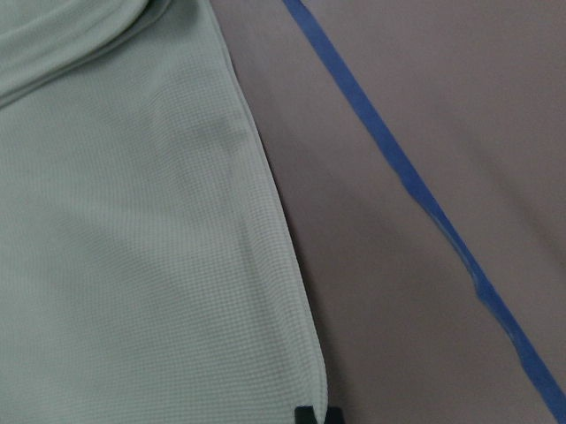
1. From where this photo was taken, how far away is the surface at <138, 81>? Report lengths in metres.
about 0.248 m
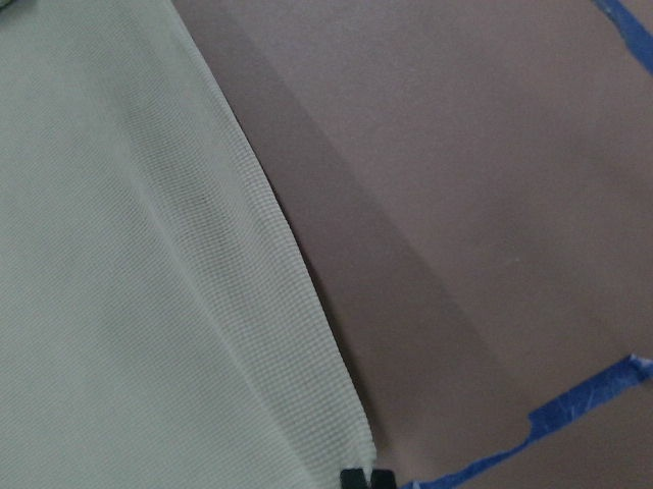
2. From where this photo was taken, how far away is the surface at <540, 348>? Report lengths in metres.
about 0.184 m
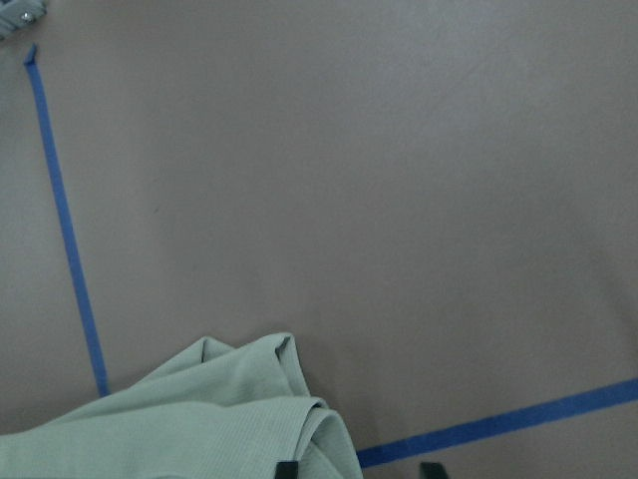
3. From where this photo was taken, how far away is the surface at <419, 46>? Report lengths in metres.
about 0.276 m
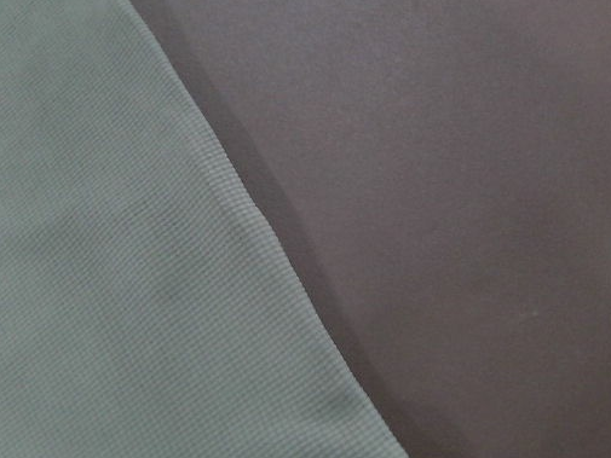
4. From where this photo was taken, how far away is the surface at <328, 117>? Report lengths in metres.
about 0.191 m
